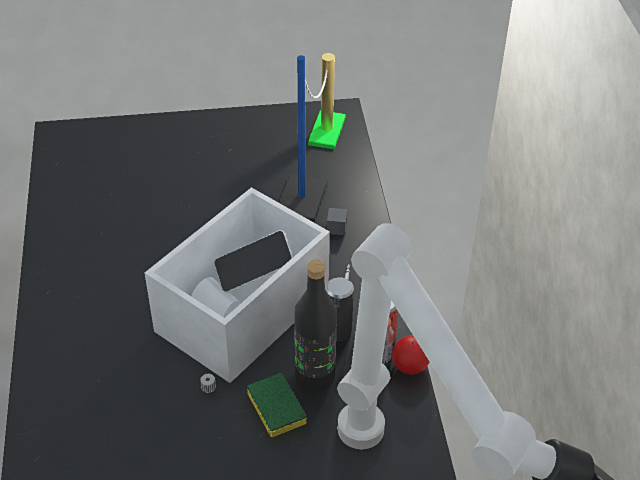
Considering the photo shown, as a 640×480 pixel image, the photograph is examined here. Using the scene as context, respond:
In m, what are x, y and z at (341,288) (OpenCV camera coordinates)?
(0.040, 0.091, 1.954)

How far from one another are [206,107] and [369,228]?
1.89 metres

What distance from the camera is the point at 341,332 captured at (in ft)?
6.61

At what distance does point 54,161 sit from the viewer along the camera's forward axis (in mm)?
2402

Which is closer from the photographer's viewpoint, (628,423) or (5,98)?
(628,423)

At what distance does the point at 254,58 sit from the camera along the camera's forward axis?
13.878 feet

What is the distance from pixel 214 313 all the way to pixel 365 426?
0.33m

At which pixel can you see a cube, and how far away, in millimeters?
(337, 221), 2215 millimeters

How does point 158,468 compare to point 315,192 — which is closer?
point 158,468

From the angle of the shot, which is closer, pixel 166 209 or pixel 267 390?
pixel 267 390

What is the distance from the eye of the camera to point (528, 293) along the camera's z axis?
2.53m

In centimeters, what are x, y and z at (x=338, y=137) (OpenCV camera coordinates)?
(4.4, -24.3, 246.8)

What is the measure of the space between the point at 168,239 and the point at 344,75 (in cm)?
207.8

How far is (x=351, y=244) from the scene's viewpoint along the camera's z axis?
2.22 m

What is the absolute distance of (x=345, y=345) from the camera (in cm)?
203.0

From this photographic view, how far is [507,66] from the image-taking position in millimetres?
2538

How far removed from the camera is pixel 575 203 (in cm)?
214.4

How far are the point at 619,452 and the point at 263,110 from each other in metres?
1.15

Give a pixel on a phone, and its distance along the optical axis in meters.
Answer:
(253, 261), 2.024 meters
